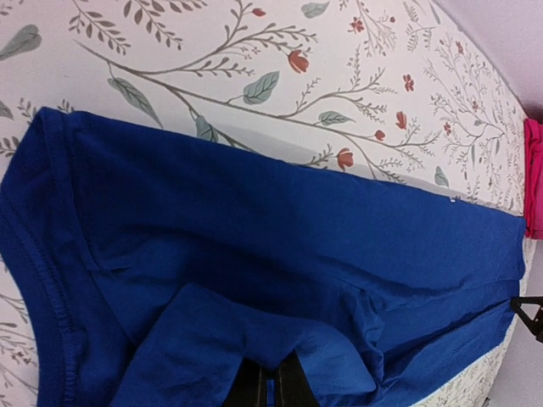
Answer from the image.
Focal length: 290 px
**Question:** How far away does the surface at x=288, y=173 sit from the point where this was shot?
**Answer:** About 165 millimeters

**Question:** Going by depth from the camera, is the surface at x=397, y=308 the nearer one relative to the surface at x=479, y=279? Write 1 for yes and 0 for no.
**Answer:** 1

**Question:** How far is the surface at x=271, y=160 from where the picture was taken?
**Answer:** About 161 millimeters

**Question:** Which of the surface at x=395, y=170 and the surface at x=103, y=60 is at the greater distance from the camera?
**Answer:** The surface at x=395, y=170

**Question:** What's the camera depth reading for the surface at x=112, y=226?
**Answer:** About 127 millimeters

**Question:** How far is the surface at x=397, y=308 to the surface at x=395, y=170?
**Answer:** About 121 millimeters

**Question:** Find the real distance, not the image one, between the surface at x=112, y=226 and the surface at x=103, y=60.
**Answer:** About 89 millimeters

